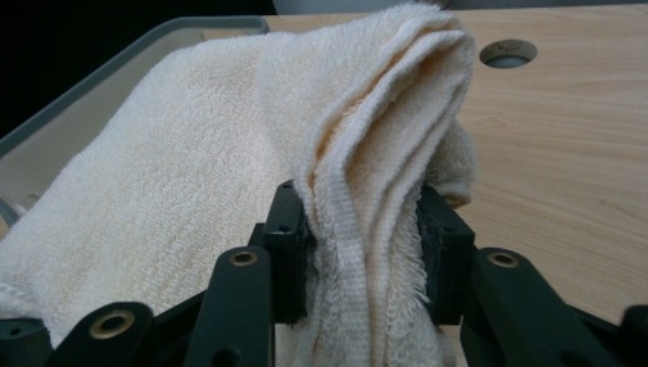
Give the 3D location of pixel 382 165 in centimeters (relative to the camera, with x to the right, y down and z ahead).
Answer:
(1.4, -0.4, 7.9)

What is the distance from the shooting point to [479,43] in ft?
1.115

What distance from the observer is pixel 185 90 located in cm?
11.7

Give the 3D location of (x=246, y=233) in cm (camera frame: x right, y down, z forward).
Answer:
(-2.1, 1.4, 9.0)

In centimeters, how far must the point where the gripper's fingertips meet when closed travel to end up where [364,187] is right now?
3.4

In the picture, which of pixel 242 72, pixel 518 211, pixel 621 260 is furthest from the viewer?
pixel 518 211

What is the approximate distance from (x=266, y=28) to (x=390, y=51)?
0.892 feet

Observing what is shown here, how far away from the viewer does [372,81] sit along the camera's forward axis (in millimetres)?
82

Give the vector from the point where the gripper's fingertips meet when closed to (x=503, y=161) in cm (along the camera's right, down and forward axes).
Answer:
(12.3, -2.3, 13.0)

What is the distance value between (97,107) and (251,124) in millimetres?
356

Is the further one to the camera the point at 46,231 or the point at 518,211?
the point at 518,211

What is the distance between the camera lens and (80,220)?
3.99 inches

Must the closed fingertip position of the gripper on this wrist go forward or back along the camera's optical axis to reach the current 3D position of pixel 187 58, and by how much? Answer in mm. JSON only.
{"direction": "forward", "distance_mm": 21}

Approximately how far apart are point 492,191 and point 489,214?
1.9cm

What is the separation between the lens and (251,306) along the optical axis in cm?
5.5

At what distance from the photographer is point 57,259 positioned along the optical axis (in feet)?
0.324

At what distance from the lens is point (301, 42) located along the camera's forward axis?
10.1 cm

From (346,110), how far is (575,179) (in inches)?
8.25

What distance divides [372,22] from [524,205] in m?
0.184

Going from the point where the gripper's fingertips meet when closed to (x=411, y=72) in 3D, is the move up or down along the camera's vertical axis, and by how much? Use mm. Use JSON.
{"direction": "up", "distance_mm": 34}

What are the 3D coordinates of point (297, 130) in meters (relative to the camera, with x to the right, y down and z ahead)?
(-0.007, -0.015, 0.093)

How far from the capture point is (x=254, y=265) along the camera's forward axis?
0.214 ft

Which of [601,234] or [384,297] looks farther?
[601,234]

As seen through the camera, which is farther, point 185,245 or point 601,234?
point 601,234

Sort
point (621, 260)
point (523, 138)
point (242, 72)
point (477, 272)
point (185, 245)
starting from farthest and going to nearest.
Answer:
1. point (523, 138)
2. point (621, 260)
3. point (242, 72)
4. point (185, 245)
5. point (477, 272)

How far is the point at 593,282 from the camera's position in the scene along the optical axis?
178 mm

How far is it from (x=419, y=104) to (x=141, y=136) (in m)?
0.089
